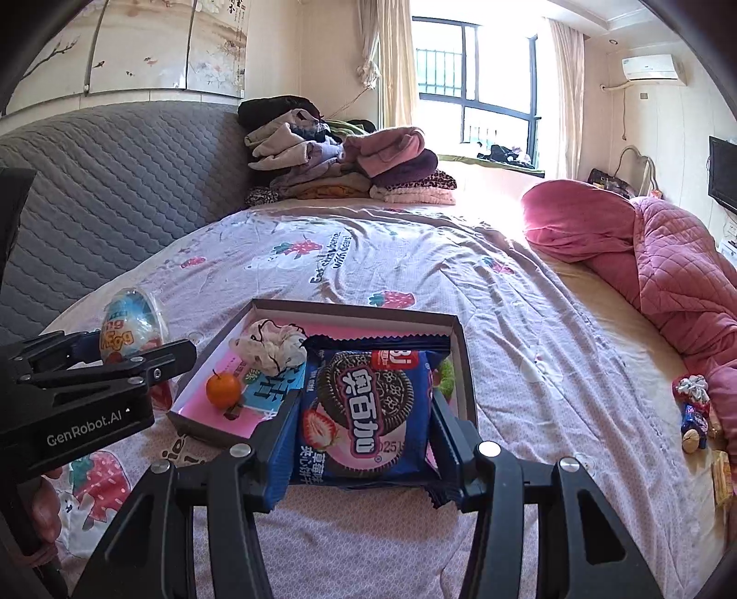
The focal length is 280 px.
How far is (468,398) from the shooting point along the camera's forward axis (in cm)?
26.0

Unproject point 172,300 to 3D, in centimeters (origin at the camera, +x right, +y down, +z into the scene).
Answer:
(-37.0, -4.3, 45.1)

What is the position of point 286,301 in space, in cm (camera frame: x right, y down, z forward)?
(-11.5, -3.0, 40.0)

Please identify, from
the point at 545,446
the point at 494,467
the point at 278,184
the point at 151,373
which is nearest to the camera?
the point at 494,467

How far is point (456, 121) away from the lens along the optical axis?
255.8 centimetres

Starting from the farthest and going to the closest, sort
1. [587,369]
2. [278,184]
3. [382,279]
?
1. [278,184]
2. [382,279]
3. [587,369]

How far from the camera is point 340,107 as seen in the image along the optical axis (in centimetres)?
209.8

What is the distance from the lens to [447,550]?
0.152 meters

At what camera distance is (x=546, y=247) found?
0.666m

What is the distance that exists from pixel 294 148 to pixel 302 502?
1.322 m

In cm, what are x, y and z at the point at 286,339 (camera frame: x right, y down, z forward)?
(-8.7, 1.9, 30.4)

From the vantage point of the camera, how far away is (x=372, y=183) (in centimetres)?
116.0

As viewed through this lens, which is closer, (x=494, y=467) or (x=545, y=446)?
(x=494, y=467)

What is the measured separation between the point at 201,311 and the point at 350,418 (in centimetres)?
42.4

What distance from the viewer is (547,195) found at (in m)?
0.645

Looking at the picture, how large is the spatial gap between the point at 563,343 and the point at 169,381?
47.2 cm

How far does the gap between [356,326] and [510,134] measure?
140.78 inches

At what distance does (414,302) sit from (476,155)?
2847mm

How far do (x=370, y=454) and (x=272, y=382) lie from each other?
0.239 m

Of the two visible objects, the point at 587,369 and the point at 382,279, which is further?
the point at 382,279

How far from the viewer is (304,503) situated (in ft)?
0.617

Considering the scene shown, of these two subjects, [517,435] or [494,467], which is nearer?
[494,467]

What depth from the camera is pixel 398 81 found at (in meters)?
1.799
